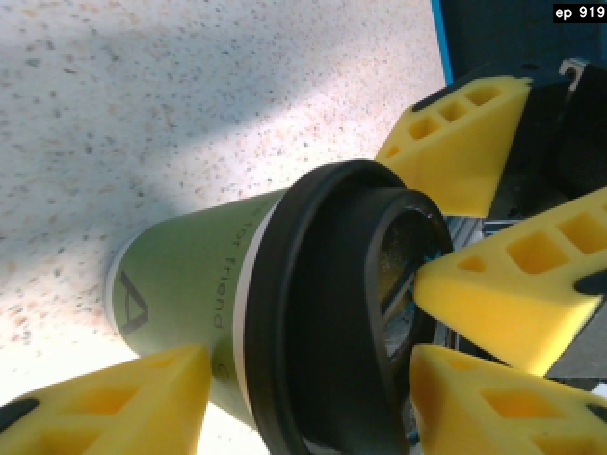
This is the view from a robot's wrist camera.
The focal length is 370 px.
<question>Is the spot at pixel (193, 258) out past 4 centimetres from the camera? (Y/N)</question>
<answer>Y.</answer>
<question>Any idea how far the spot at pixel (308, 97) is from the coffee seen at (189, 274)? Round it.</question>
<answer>~20 centimetres.</answer>
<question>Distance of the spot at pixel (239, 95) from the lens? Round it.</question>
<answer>~21 centimetres.</answer>
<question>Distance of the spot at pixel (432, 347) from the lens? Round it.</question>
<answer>~9 centimetres.</answer>
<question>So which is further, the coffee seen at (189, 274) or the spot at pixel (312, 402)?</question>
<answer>The coffee seen at (189, 274).</answer>
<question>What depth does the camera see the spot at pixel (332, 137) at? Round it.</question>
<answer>~28 centimetres.</answer>
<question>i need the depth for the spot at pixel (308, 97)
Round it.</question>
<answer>~26 centimetres.</answer>
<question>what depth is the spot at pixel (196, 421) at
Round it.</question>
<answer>~9 centimetres.</answer>
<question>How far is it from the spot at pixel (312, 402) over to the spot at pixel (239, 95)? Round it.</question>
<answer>~18 centimetres.</answer>
